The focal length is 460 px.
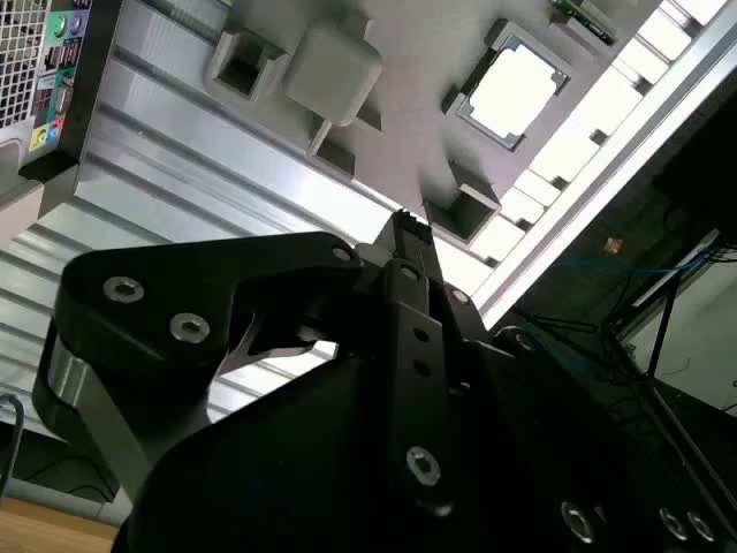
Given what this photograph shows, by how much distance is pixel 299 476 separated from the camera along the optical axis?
0.210ft

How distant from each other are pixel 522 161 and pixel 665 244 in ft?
4.107

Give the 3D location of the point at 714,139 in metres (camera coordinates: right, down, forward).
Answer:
(0.849, -0.325, 1.101)

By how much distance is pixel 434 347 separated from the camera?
0.319 ft

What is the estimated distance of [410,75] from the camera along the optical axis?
0.289 meters

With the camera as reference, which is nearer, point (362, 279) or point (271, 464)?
point (271, 464)

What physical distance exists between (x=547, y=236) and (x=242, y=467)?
341 mm

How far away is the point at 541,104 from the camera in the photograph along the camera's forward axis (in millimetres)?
285

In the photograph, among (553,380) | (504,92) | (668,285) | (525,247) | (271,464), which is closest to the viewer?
(271,464)

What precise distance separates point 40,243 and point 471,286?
0.348 metres

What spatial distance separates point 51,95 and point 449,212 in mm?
265

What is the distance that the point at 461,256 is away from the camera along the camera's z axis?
1.211ft

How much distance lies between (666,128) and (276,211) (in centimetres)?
28.1

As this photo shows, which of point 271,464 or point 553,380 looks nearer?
point 271,464

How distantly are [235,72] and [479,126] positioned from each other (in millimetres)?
155

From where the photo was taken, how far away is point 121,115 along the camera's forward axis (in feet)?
1.004

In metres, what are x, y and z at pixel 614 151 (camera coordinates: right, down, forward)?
(0.176, -0.086, 0.321)

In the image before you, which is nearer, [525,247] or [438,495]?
[438,495]

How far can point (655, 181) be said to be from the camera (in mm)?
1208

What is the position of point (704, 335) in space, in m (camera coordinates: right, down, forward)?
(1.005, 0.187, 1.343)

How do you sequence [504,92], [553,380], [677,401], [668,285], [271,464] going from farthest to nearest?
[677,401]
[668,285]
[504,92]
[553,380]
[271,464]

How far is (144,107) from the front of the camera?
11.93 inches

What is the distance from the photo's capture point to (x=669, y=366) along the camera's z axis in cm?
140.8
